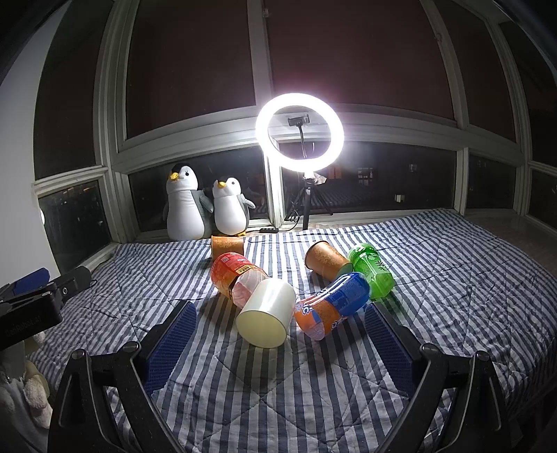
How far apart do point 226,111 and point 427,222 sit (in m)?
0.812

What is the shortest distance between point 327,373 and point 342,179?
0.728m

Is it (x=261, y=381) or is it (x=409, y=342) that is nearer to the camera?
(x=409, y=342)

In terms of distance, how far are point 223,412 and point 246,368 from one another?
0.076 metres

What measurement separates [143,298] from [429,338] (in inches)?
22.73

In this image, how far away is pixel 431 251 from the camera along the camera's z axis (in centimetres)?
48.5

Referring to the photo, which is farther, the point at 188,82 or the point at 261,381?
the point at 188,82

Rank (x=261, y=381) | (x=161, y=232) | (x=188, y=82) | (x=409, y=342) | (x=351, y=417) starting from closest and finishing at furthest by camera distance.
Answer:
(x=409, y=342)
(x=351, y=417)
(x=261, y=381)
(x=188, y=82)
(x=161, y=232)

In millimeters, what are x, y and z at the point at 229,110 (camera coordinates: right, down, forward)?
(-180, -467, 652)

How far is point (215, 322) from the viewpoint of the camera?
352 mm

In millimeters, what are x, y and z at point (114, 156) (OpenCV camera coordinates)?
(-745, -378, 694)

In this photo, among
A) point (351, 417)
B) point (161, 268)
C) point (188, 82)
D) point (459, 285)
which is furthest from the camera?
point (188, 82)

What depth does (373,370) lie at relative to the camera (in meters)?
0.229

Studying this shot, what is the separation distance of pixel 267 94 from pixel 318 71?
0.227m

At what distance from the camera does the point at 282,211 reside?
823 mm

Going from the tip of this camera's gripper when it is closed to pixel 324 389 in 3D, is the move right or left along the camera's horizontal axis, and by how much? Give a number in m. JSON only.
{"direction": "right", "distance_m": 0.054}

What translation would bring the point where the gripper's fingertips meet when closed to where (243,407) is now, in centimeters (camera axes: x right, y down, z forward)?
(-4.5, 16.5, 7.2)

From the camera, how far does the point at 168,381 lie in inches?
8.91

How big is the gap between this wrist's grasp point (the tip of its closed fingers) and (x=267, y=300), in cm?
17.5

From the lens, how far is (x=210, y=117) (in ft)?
2.167

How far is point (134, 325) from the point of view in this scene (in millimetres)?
331

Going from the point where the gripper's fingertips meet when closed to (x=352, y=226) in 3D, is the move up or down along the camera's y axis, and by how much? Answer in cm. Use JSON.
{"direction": "up", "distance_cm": 8.5}

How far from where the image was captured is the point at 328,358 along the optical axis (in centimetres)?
26.4

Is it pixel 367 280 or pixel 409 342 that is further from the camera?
pixel 367 280

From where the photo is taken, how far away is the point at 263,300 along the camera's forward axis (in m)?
0.296

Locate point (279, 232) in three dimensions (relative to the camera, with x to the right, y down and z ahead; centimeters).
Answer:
(-0.2, -3.1, 78.2)

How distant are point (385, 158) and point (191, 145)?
2.519ft
